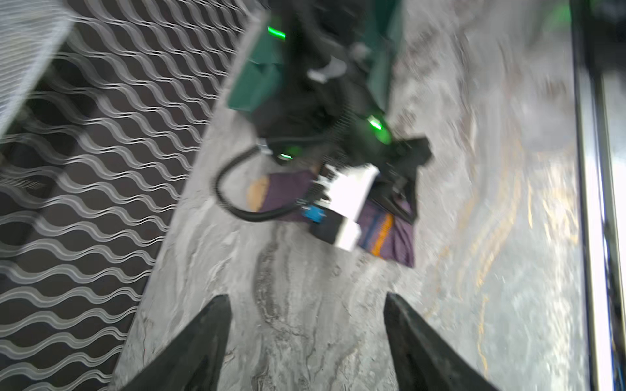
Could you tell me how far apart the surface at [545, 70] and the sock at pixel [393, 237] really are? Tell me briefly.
About 27.9 cm.
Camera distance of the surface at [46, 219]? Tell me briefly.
Close to 41.5 cm.
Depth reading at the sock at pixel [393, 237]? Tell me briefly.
29.9 cm or so.
